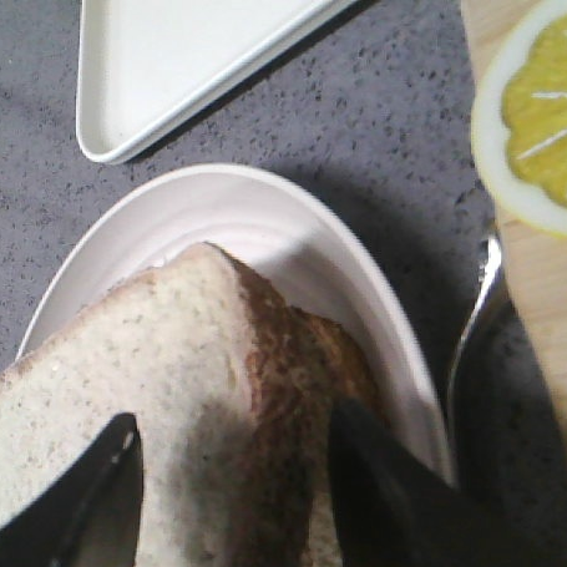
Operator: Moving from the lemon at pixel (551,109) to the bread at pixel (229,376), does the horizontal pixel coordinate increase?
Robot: no
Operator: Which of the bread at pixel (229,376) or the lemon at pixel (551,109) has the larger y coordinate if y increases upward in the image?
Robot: the lemon
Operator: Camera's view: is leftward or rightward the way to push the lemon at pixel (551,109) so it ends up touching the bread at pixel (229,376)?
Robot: leftward
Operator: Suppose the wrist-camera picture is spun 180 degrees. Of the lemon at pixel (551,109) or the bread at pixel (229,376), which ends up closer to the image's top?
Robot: the bread
